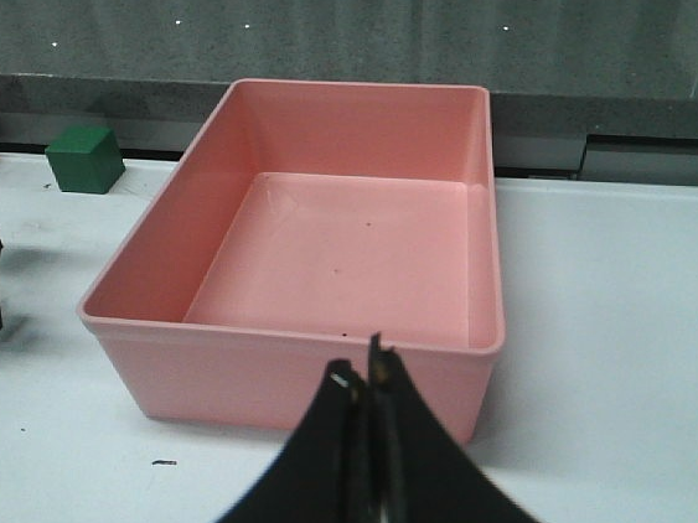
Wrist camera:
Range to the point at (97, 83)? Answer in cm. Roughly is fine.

61 centimetres.

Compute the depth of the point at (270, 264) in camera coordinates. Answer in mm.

524 millimetres.

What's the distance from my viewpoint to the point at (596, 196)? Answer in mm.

585 millimetres.

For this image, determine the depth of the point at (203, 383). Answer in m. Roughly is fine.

0.38 metres.

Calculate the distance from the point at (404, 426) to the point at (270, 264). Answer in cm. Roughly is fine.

44 centimetres.

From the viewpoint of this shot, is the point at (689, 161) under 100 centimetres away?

Yes.

